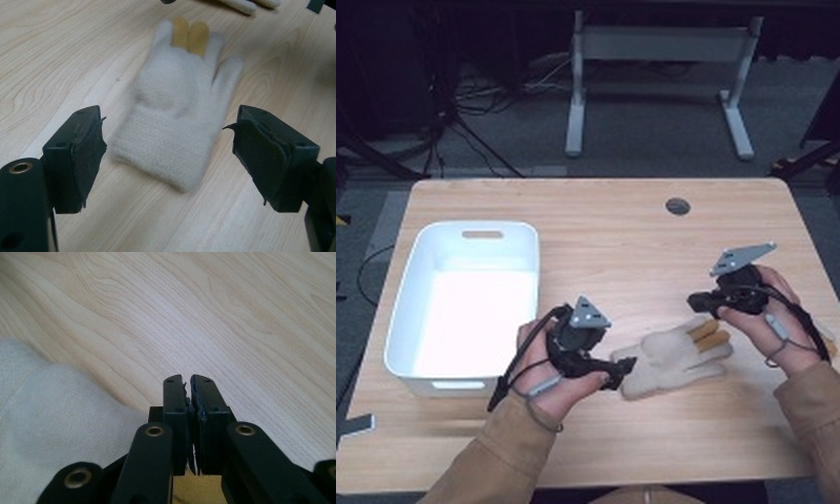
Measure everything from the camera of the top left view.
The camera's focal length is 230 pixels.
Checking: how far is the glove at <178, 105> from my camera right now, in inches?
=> The glove at <178, 105> sits about 8 in away.
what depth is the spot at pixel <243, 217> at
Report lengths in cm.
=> It's roughly 18 cm from the lens.
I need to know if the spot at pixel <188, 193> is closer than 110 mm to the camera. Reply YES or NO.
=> NO.
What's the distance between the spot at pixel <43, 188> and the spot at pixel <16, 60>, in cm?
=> Best guess: 20 cm.
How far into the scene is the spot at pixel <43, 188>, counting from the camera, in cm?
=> Estimated at 6 cm.
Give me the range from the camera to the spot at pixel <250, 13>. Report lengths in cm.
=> Looks like 33 cm.
